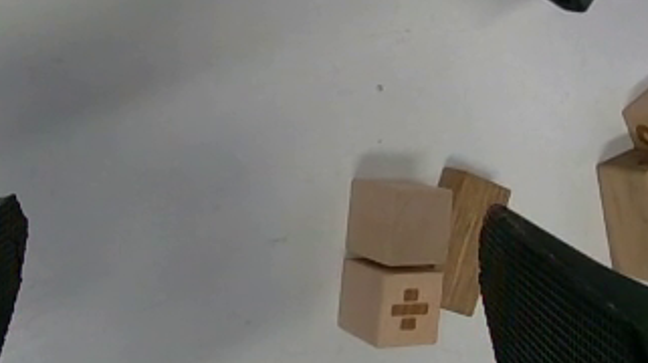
If you kept only the pixel columns with index below width / 2, would the block located at (646, 192) still be visible? no
If the small cube located at (390, 307) and the block located at (646, 192) swapped places, which one would move rightward in the picture, the small cube located at (390, 307) or the block located at (646, 192)? the small cube
